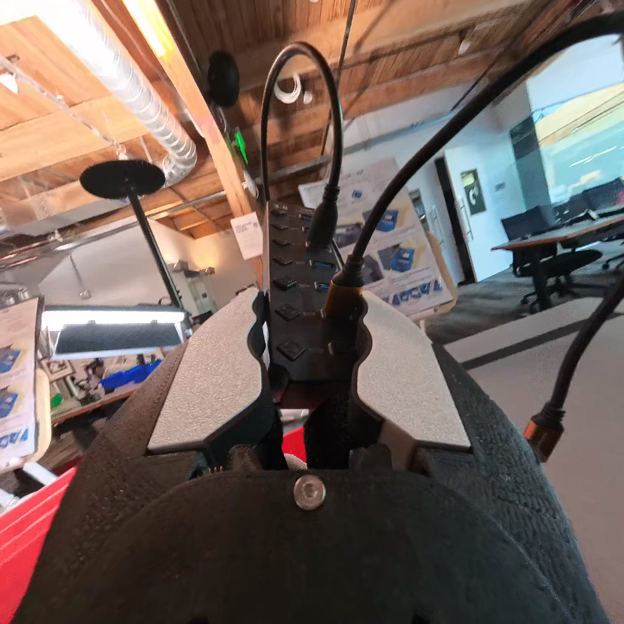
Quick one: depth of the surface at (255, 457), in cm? 6 centimeters, roughly.
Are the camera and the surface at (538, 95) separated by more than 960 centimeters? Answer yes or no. No
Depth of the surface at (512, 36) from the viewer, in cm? Estimated at 385 centimeters.
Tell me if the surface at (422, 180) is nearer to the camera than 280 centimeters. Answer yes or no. No
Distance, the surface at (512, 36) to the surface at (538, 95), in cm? I'd say 96 centimeters.
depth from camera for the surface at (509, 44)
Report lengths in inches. Somewhere near 156 inches.
